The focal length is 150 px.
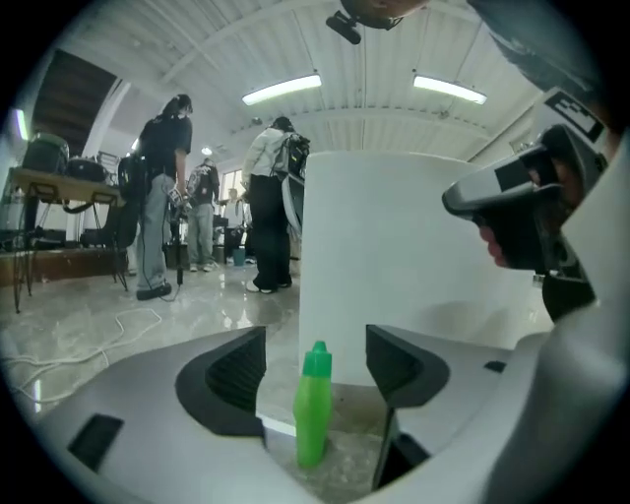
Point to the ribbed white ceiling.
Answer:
[197, 50]

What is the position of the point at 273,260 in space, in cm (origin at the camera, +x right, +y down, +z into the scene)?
(-34.7, 6.2, 113.1)

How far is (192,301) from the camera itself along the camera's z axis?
758mm

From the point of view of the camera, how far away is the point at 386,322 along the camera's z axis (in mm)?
295

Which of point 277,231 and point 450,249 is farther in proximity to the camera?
point 277,231

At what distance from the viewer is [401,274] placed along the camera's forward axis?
0.937 ft

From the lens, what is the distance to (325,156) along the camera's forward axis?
1.009 feet

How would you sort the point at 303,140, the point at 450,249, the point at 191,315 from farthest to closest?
the point at 303,140, the point at 191,315, the point at 450,249

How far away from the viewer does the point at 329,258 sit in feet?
1.04

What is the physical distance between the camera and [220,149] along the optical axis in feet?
10.72

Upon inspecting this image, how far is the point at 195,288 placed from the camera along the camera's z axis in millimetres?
1006

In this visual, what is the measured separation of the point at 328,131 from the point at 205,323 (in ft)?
12.71

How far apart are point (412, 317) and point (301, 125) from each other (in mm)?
3458

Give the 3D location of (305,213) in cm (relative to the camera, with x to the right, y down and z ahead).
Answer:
(-2.7, -8.8, 32.4)

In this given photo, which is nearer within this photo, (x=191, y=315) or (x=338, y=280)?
(x=338, y=280)

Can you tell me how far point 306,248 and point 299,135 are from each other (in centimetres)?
118.1

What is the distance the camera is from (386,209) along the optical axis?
11.29 inches

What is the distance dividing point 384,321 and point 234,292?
109.9 centimetres
